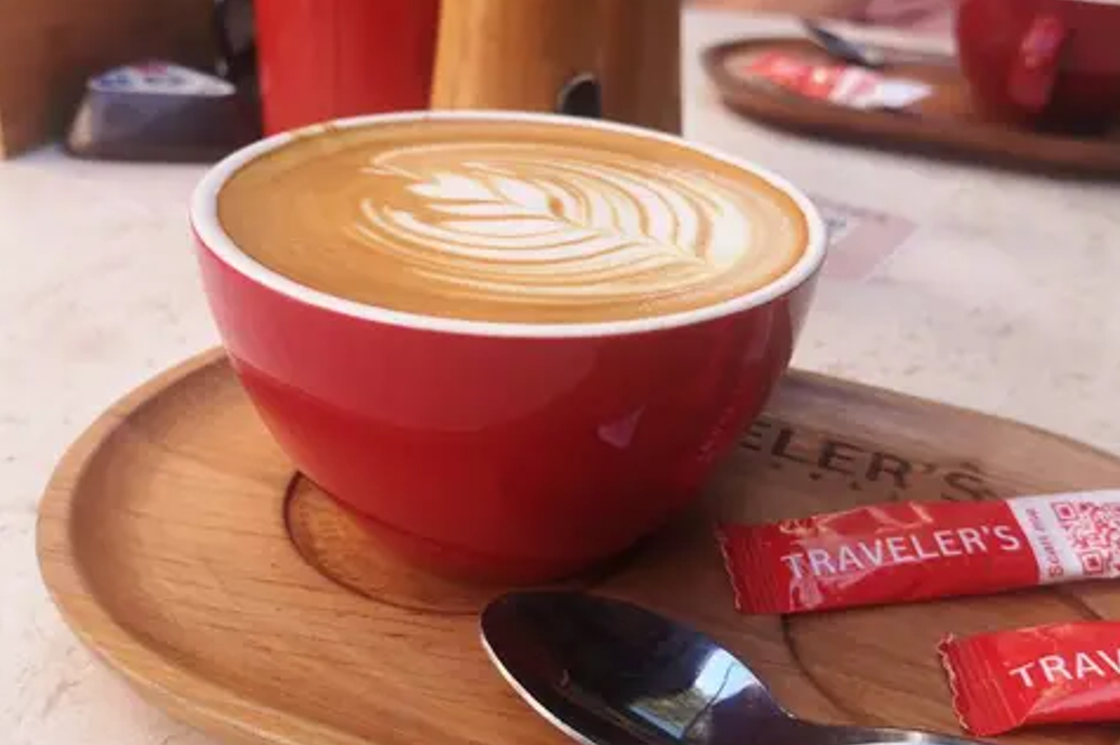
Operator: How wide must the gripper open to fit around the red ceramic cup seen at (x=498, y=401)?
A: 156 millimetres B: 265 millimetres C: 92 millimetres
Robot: C
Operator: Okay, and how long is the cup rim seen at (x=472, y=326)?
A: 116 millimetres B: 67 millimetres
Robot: A
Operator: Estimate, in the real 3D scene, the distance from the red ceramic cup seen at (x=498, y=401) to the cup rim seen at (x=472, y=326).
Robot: 14 millimetres
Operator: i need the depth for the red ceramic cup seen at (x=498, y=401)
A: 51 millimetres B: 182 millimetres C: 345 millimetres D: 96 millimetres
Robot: C
